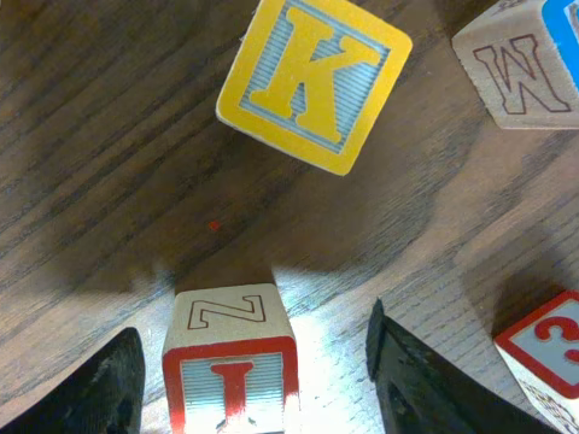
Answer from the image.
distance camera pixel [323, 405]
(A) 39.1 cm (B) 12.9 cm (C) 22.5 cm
B
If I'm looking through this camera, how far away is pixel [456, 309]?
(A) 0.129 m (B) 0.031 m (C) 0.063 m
A
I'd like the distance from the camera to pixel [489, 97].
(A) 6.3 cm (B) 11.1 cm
B
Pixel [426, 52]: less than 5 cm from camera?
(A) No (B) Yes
A
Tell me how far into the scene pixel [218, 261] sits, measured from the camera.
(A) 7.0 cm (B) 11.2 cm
B
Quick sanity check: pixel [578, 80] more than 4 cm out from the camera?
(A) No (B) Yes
B
